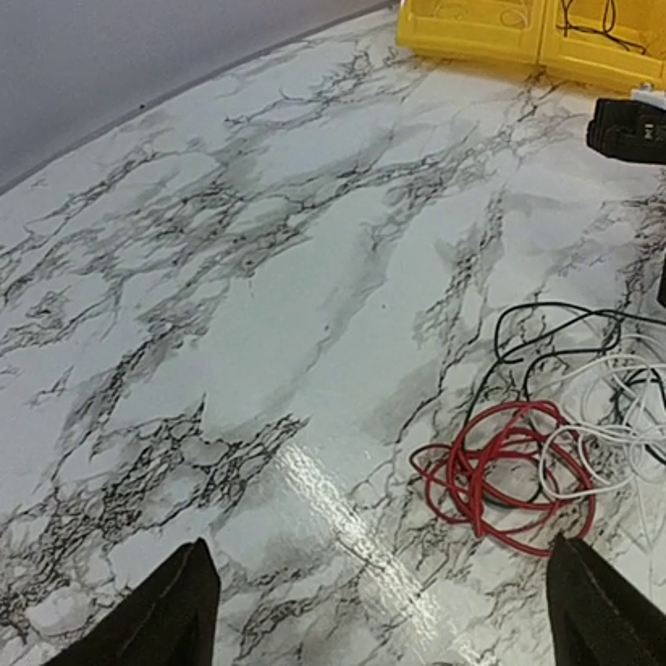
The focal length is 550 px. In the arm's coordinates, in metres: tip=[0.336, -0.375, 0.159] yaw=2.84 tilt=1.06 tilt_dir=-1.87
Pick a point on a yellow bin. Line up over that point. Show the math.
Yellow bin: at (602, 59)
Where the gripper would land: (387, 609)
Gap right in the picture ≈ 0.185 m
Gap up in the picture ≈ 0.373 m
Picture right, in the arm's axes = (cos(yaw), sin(yaw)) = (cos(2.84), sin(2.84)) = (-0.955, 0.297)
Picture up, in the arm's axes = (-sin(yaw), cos(yaw)) = (-0.297, -0.955)
Move = gap right × picture right + gap up × picture up = 0.185 × (-0.955, 0.297) + 0.373 × (-0.297, -0.955) = (-0.287, -0.301) m
Goal = tip + move = (0.336, -0.375) + (-0.287, -0.301) = (0.049, -0.676) m
Distance to move = √((-0.287)² + (-0.301)²) = 0.416 m
Lined up before moving (within 0.02 m)? 0.416 ≥ 0.02, so no
